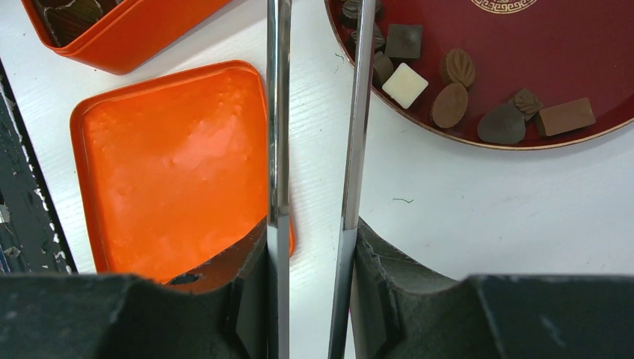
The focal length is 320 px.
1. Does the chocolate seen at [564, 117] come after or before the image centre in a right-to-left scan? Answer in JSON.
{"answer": "before"}
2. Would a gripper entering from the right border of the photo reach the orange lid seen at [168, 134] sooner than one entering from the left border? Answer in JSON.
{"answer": "no"}
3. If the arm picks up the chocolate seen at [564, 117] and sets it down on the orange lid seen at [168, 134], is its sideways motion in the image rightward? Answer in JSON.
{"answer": "no"}
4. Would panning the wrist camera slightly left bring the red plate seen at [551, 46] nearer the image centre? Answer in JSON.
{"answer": "no"}
